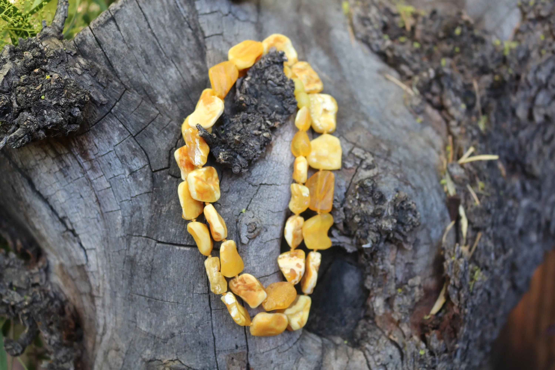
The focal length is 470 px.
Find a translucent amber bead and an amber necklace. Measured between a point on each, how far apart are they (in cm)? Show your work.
Translucent amber bead: at (321, 191), depth ≈ 27.0 cm
Amber necklace: at (299, 202), depth ≈ 27.0 cm
Difference in the image plane ≈ 1.5 cm
Depth difference = 27.0 - 27.0 = 0.0 cm
Straight-line distance = √(difference in the image plane² + depth difference²) = √(1.5² + 0.0²) = 1.5 cm
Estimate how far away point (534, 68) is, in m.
0.348
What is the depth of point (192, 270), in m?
0.260
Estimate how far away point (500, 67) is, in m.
0.341
